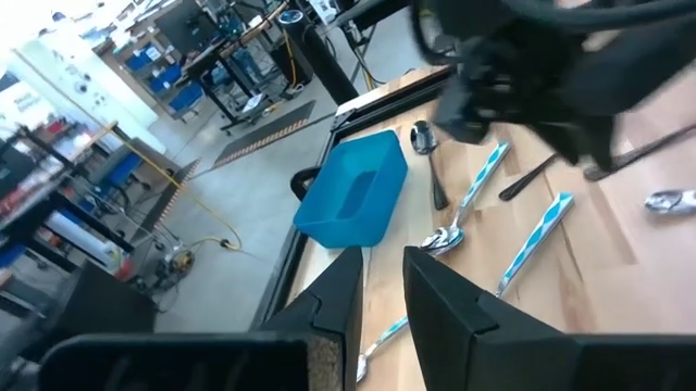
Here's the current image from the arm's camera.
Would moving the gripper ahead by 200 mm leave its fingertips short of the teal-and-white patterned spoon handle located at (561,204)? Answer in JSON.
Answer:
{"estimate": true}
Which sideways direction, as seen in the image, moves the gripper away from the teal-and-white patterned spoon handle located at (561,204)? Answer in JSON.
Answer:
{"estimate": "left"}
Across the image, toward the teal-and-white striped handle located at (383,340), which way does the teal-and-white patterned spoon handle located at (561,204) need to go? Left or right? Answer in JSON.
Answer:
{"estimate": "left"}
